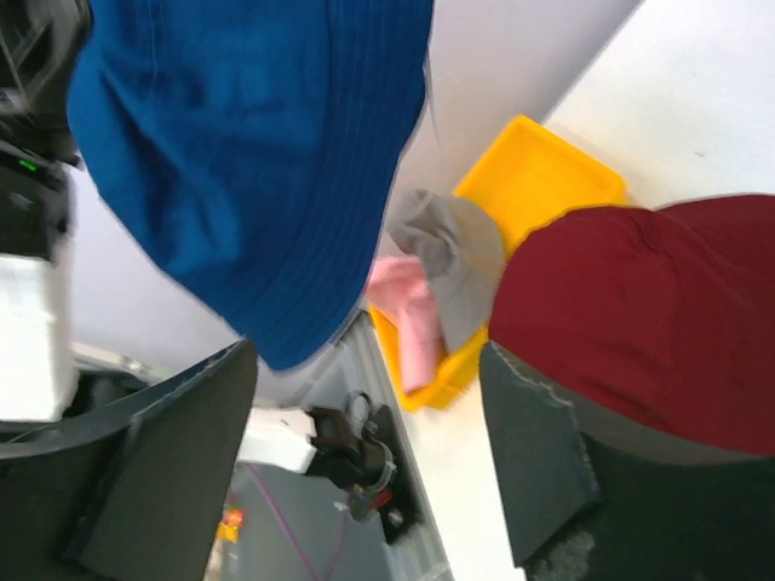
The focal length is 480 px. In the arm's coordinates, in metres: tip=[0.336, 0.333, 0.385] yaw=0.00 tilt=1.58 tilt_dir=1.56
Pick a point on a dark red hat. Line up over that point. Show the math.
Dark red hat: at (642, 308)
Spot straight below the gripper: (773, 540)
Error right in the image ≈ 0.042 m (as if seen from straight overhead; perspective puts the point's pixel left of the landing spot)
Error up in the image ≈ 0.064 m
Image right, in the arm's axes = (cos(yaw), sin(yaw)) = (cos(0.00), sin(0.00)) = (1.000, 0.000)
Image up, in the arm's axes = (-sin(yaw), cos(yaw)) = (0.000, 1.000)
Move = error right * image right + error up * image up = 0.042 * (1.000, 0.000) + 0.064 * (0.000, 1.000) = (0.042, 0.064) m
Goal = tip + move = (0.336, 0.333) + (0.042, 0.064) = (0.378, 0.397) m
Distance to move = sqrt(0.042^2 + 0.064^2) = 0.077 m
Lined up to begin with (within 0.02 m)? 0.077 >= 0.02, so no
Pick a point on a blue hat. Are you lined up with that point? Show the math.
Blue hat: at (244, 127)
Spot straight below the gripper: (773, 540)
Error right in the image ≈ -0.031 m
Error up in the image ≈ 0.113 m
Image right, in the arm's axes = (cos(yaw), sin(yaw)) = (cos(0.00), sin(0.00)) = (1.000, 0.000)
Image up, in the arm's axes = (-sin(yaw), cos(yaw)) = (0.000, 1.000)
Move = error right * image right + error up * image up = -0.031 * (1.000, 0.000) + 0.113 * (0.000, 1.000) = (-0.031, 0.113) m
Goal = tip + move = (0.336, 0.333) + (-0.031, 0.113) = (0.305, 0.446) m
Distance to move = sqrt((-0.031)^2 + 0.113^2) = 0.117 m
Lined up (within 0.02 m)? 0.117 >= 0.02, so no
